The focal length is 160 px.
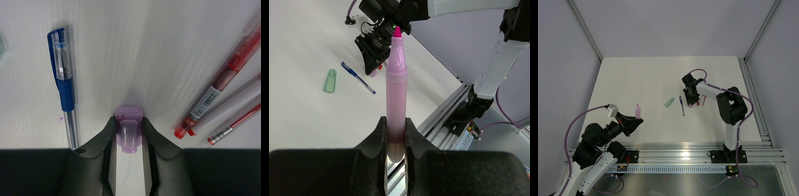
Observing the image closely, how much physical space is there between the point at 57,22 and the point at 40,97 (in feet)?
0.216

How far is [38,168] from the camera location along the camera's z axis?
0.031 m

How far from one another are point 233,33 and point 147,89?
72 millimetres

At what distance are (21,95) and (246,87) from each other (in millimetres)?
190

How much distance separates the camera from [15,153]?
33mm

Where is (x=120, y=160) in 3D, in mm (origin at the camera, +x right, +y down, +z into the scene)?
(-14, 71, 185)

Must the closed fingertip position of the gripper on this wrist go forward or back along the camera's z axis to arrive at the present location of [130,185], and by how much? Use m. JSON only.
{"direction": "forward", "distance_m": 0.066}

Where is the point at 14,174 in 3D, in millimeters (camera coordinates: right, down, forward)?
(-23, 15, 31)

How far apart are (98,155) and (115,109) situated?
81mm

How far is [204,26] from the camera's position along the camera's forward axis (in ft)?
0.346

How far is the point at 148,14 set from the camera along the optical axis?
0.102 metres

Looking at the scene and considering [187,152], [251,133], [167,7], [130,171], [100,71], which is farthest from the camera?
[130,171]

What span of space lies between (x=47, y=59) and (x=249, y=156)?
129mm

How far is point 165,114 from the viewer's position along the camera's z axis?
14.7cm

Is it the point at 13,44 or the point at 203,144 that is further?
the point at 203,144

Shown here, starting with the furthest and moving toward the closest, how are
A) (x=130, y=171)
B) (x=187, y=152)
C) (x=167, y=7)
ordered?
(x=130, y=171) > (x=167, y=7) > (x=187, y=152)

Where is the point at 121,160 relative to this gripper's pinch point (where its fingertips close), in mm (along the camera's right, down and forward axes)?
(-10, 51, 36)

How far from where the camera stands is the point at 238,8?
100 millimetres

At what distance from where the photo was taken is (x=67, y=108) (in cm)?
13.4

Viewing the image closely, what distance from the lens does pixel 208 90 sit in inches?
5.05

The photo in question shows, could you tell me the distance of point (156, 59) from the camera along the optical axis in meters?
0.118

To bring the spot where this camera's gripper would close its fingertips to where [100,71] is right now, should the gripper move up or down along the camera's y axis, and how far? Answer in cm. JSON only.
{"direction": "up", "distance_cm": 4.1}

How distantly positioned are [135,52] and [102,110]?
0.198 feet

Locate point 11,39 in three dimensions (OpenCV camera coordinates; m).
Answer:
(-0.084, -0.042, 0.110)

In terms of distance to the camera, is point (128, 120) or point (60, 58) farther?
point (128, 120)

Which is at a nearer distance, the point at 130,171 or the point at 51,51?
the point at 51,51

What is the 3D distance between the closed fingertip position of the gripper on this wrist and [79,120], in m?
0.049
